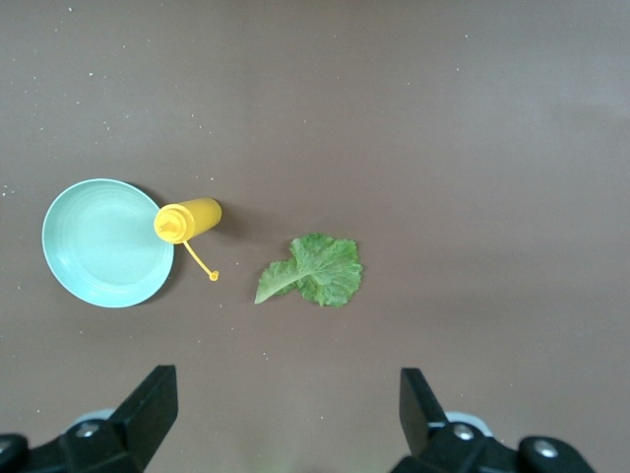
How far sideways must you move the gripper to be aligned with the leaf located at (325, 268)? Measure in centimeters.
Around 3 cm right.

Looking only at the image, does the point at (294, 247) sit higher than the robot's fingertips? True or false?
True.

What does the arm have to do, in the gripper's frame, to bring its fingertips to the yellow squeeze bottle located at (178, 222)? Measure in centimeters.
It's 15 cm left, 5 cm up and 28 cm forward.

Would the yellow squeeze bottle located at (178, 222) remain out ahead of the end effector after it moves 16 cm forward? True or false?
True

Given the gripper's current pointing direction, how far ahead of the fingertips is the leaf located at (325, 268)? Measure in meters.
Around 0.42 m to go.

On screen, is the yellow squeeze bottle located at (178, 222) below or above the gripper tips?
In the image, the yellow squeeze bottle located at (178, 222) is above the gripper tips.

